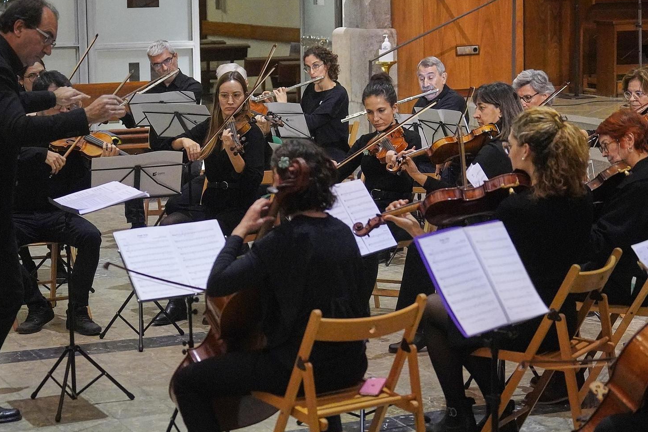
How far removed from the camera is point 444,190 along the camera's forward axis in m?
8.27

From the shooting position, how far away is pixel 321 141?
14.2 m

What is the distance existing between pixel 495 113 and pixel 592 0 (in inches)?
465

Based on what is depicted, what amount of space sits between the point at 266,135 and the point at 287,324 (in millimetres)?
6453

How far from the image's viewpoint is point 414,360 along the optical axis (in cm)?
669

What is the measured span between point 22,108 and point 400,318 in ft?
7.25

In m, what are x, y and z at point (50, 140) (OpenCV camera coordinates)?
(-1.02, -0.28, 7.93)

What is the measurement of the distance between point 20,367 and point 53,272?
2.11 metres

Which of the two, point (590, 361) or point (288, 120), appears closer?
point (590, 361)

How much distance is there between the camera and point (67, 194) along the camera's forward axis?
11449mm

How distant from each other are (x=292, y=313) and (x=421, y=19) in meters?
14.3

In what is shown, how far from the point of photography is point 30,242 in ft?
36.2

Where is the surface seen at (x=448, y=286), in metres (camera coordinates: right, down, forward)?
(0.35, 0.20, 6.04)

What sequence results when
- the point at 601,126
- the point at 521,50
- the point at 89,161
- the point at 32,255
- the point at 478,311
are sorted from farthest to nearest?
the point at 521,50 > the point at 32,255 > the point at 89,161 > the point at 601,126 > the point at 478,311

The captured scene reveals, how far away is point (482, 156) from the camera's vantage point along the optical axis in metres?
10.1

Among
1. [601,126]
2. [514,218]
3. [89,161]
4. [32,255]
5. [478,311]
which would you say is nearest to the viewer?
[478,311]

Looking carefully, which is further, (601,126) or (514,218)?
(601,126)

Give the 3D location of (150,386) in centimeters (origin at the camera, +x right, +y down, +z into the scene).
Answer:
(-75, 74, 927)

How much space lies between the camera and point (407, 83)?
20.9 metres

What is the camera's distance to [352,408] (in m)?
6.39

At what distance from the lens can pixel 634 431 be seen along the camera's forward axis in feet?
18.3

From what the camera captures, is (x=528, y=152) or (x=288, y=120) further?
(x=288, y=120)

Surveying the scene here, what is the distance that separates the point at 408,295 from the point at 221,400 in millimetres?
3320
